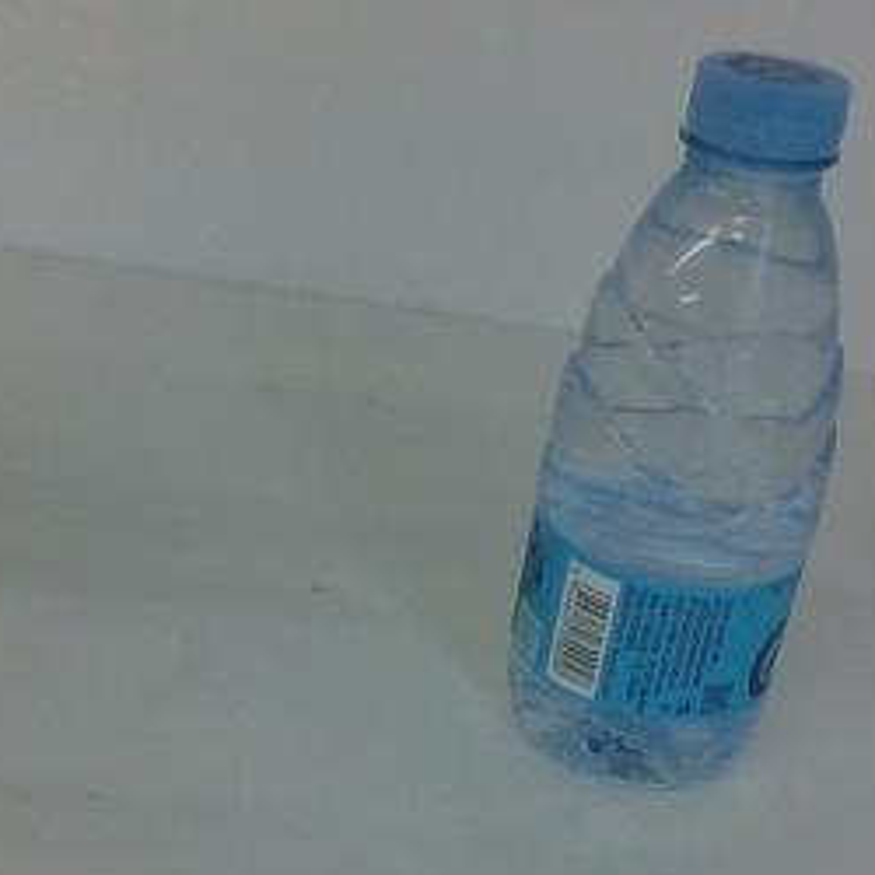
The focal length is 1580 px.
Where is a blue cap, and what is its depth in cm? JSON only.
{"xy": [768, 103], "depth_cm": 30.6}
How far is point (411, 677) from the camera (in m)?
0.421
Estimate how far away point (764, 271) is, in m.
0.327
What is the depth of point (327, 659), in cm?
42.1
